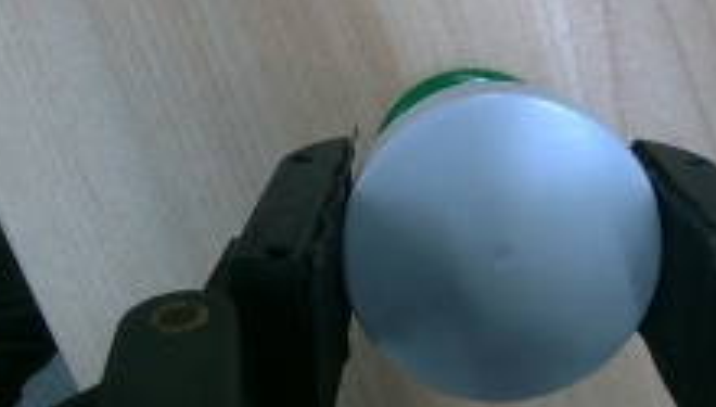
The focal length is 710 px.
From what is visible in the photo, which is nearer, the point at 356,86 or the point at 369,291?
the point at 369,291

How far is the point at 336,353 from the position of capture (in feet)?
0.280

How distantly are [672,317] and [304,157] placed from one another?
0.169 ft

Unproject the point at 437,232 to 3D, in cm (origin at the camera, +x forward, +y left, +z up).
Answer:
(8.1, -0.9, -0.3)

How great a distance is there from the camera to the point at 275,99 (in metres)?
0.139

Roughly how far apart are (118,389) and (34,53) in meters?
0.100

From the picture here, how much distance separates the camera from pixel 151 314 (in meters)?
0.072

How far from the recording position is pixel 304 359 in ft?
0.246

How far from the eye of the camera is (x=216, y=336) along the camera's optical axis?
0.224ft

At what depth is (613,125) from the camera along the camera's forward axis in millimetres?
134

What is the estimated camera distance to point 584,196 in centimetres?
8.0

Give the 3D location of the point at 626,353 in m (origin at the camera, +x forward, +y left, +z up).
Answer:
(0.146, -0.056, -0.031)

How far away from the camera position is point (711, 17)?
12.7 cm

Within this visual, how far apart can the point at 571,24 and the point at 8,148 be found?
113mm

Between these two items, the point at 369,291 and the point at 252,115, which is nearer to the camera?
the point at 369,291

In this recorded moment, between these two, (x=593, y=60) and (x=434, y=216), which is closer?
(x=434, y=216)

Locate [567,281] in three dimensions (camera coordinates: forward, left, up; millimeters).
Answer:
(81, -24, -9)

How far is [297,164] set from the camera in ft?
0.314

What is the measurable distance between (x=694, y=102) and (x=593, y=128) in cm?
6.5

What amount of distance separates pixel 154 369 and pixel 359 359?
0.299 ft
